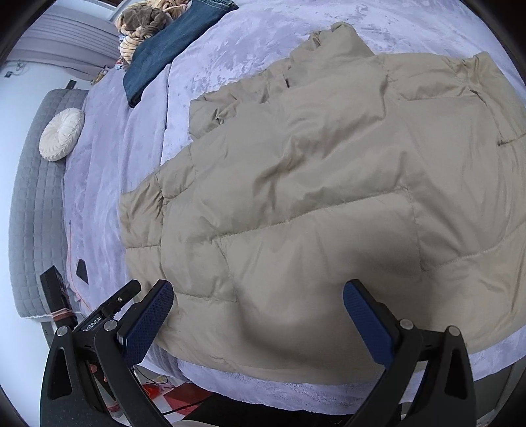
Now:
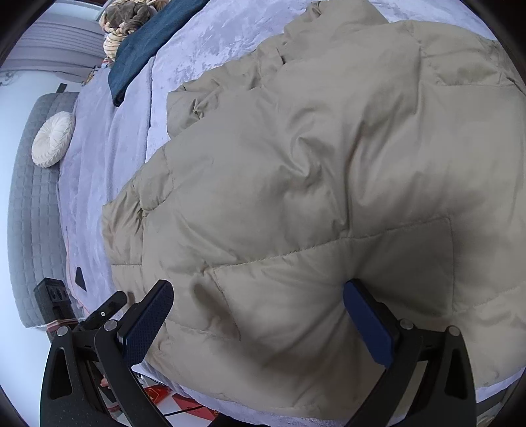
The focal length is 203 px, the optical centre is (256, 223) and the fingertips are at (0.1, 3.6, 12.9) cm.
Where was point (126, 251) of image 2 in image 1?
[144, 235]
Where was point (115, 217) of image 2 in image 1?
[135, 205]
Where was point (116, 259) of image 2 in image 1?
[132, 243]
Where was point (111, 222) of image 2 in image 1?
[130, 210]
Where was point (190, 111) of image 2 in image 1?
[213, 117]
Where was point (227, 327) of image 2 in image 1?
[227, 289]
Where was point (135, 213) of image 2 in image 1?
[157, 201]
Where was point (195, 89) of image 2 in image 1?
[214, 99]
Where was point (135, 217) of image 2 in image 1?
[156, 205]
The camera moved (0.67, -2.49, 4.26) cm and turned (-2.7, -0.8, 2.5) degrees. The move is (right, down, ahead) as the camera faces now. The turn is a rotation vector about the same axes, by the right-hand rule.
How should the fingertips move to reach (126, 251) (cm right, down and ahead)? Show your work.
Same point in image 1: (144, 235)
Lens distortion: too large to triangulate
Estimated depth: about 21.0 cm
Right of the camera: about -16.1 cm
Down from the camera: about 3.5 cm
From the fingertips = (right, down, depth) - fingertips = (-16.1, 3.5, 21.0) - (0.1, 3.6, 12.9) = (-16.2, -0.1, 8.1) cm
If I closed now, would that point be between the fingertips? no
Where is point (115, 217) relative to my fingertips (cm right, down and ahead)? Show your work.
Same point in image 1: (135, 205)
Lens distortion: too large to triangulate
Estimated depth: about 21.7 cm
Right of the camera: about -18.4 cm
Down from the camera: about -0.8 cm
From the fingertips = (right, down, depth) - fingertips = (-18.4, -0.8, 21.7) - (0.1, 3.6, 12.9) = (-18.5, -4.4, 8.8) cm
If I closed now, would that point be between the fingertips? no
